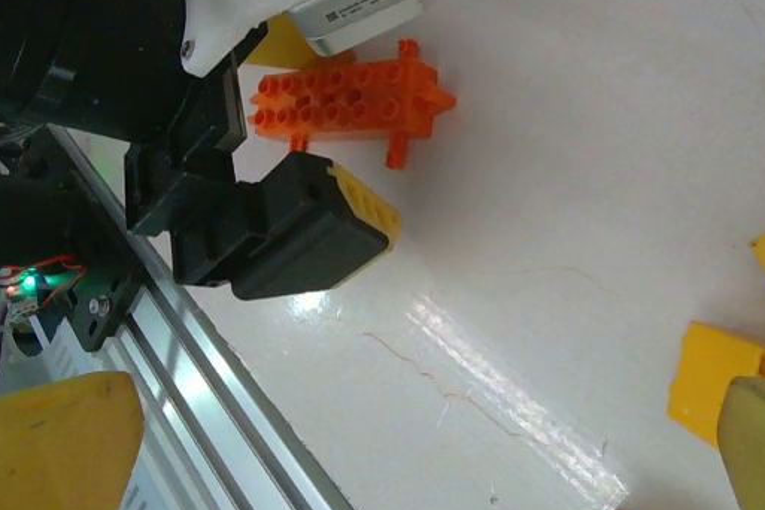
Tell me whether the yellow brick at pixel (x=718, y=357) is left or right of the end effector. Easy: right.
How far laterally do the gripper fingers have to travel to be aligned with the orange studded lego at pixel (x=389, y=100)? Looks like 1.7 centimetres to the left.
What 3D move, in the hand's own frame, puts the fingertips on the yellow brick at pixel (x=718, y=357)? It's 8.4 centimetres to the right, 4.6 centimetres down and 6.2 centimetres forward in the gripper's frame.
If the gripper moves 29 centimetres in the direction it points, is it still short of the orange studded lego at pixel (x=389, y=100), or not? no
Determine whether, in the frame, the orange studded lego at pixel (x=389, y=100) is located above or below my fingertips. The orange studded lego at pixel (x=389, y=100) appears above the fingertips in the frame.
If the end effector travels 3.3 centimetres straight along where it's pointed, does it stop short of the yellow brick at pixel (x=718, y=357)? yes
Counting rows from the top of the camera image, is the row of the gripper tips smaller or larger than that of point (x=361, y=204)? The row number is larger for the gripper tips.
